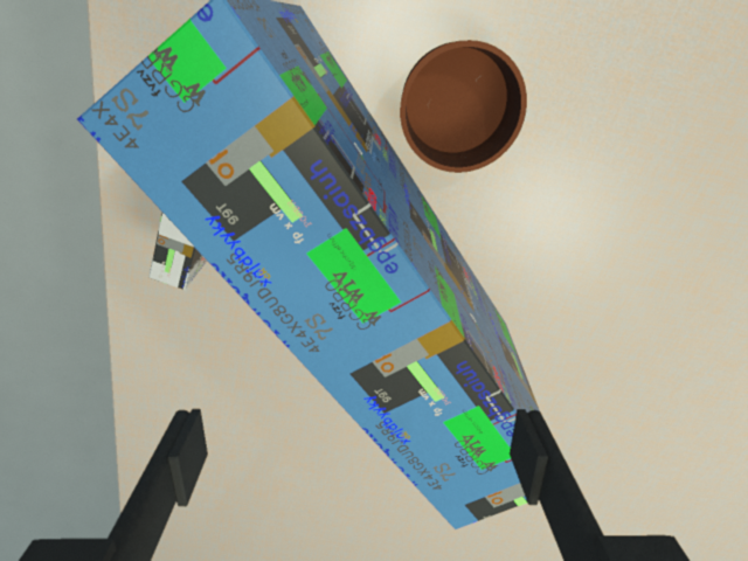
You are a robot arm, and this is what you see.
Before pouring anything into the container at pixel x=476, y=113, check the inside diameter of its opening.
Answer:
5.7 cm
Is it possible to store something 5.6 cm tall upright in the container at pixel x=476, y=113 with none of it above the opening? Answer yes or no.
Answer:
no
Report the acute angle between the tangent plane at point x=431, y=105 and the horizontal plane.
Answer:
0°
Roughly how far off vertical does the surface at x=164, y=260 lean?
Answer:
90°
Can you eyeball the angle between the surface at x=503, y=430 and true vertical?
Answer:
90°
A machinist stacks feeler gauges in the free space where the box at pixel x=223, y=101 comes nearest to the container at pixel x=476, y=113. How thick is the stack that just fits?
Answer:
1.1 cm
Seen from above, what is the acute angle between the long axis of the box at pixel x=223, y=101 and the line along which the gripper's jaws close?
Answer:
55°
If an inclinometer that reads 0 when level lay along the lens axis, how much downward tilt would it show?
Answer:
61°
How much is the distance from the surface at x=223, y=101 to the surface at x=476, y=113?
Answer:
16.3 cm
